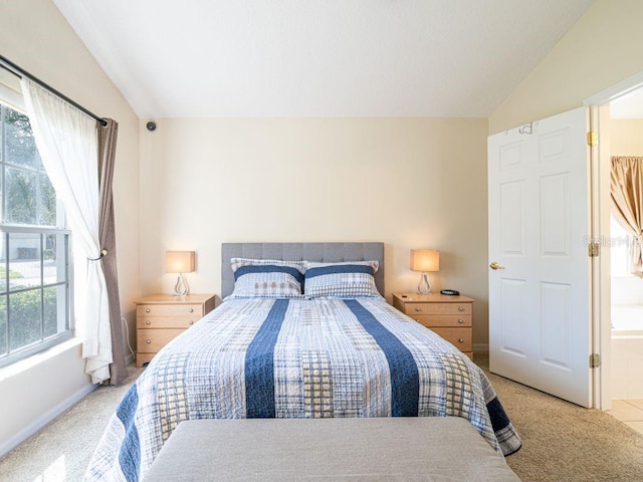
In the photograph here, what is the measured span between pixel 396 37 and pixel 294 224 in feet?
6.11

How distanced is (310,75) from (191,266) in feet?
6.97

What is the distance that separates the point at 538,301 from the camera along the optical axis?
245 cm

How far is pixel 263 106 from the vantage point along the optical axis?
3.11 metres

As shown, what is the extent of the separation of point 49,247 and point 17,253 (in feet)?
0.91

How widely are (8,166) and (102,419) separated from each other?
5.56 feet

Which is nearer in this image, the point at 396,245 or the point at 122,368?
the point at 122,368

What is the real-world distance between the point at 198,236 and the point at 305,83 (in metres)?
1.85

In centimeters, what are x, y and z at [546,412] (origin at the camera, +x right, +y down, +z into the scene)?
(153, 117, 212)

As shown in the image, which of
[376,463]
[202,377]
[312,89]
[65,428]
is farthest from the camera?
[312,89]

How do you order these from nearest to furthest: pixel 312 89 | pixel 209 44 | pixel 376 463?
pixel 376 463 < pixel 209 44 < pixel 312 89

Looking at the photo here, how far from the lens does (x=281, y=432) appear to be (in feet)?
3.51

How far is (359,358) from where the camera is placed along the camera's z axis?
1.31 m

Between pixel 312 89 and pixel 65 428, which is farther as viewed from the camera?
pixel 312 89

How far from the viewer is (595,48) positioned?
217cm

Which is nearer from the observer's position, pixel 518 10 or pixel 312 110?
pixel 518 10

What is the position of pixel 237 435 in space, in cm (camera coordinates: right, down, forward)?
(-28, 66, 105)

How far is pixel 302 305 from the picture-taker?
7.93 feet

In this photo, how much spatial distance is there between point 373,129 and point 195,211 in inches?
81.3

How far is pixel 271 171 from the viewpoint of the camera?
10.8 ft

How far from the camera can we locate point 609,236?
84.0 inches

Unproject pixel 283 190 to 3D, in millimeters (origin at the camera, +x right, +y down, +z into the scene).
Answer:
(-398, -536, 3279)

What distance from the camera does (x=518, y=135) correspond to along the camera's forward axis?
257 centimetres
